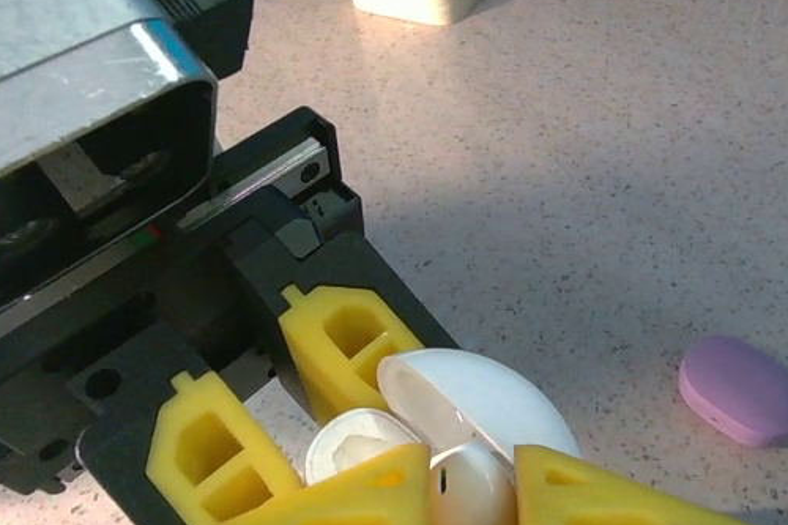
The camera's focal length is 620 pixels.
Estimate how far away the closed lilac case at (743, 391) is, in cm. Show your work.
Real span ≈ 4.4 cm
Endpoints: (718, 430), (768, 355)
Span in pixels = √((768 − 718)² + (430 − 355)²) = 90 px
Depth = focal length × real span ÷ span in pixels = 620 × 4.4 ÷ 90 = 30.3 cm
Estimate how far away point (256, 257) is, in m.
0.13
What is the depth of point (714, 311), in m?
0.35
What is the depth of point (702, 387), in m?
0.29
